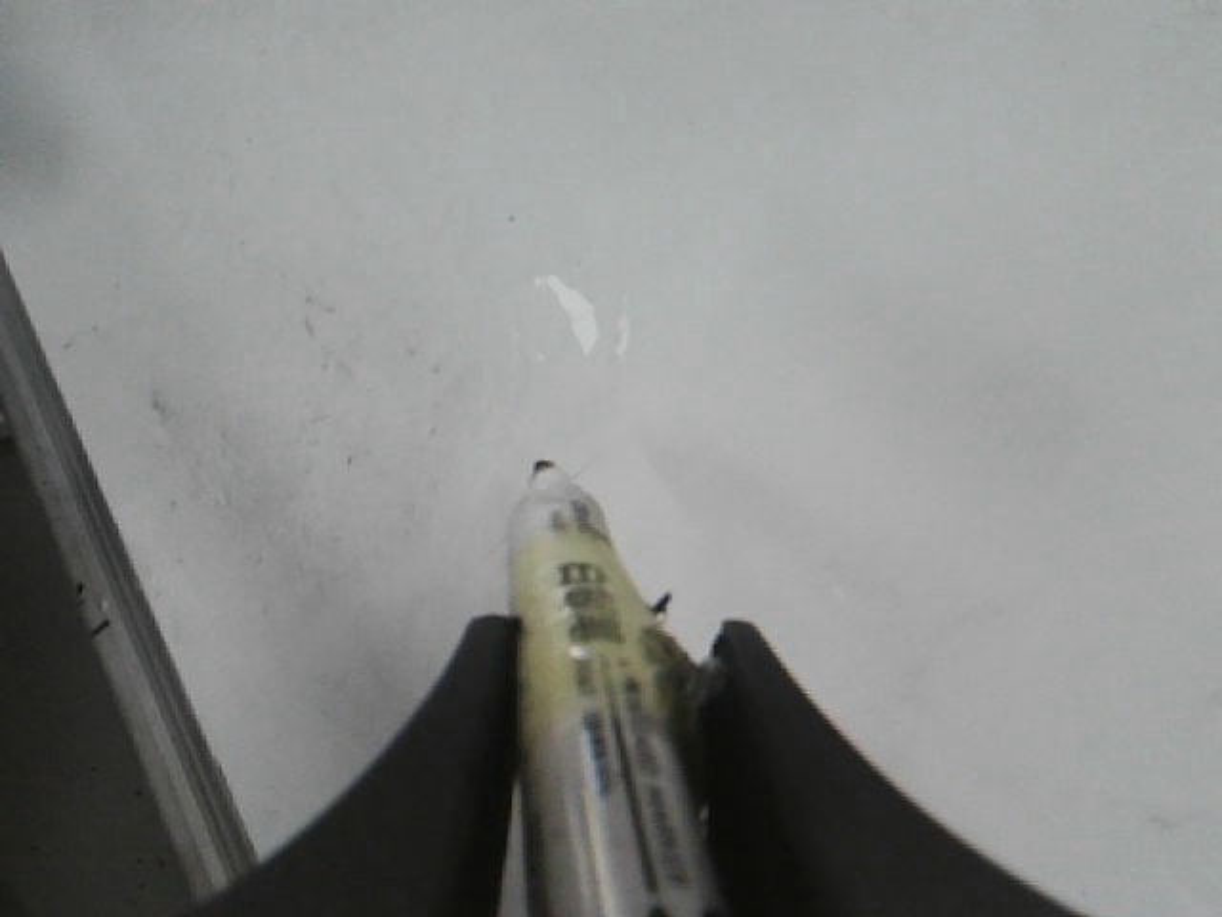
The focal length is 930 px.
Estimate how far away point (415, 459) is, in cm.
23.9
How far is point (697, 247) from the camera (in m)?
0.218
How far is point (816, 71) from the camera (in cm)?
21.4
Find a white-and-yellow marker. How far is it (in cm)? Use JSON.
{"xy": [613, 822], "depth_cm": 7.5}
